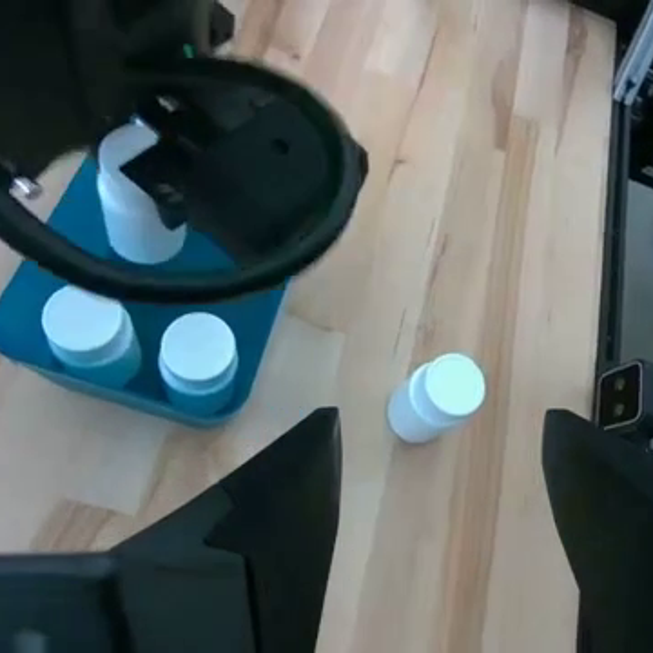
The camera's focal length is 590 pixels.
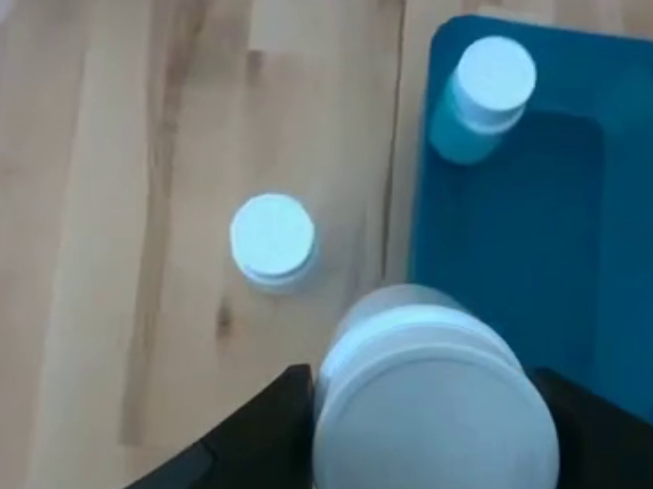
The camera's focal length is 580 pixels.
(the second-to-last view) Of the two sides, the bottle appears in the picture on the right.
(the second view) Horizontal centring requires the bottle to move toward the left.
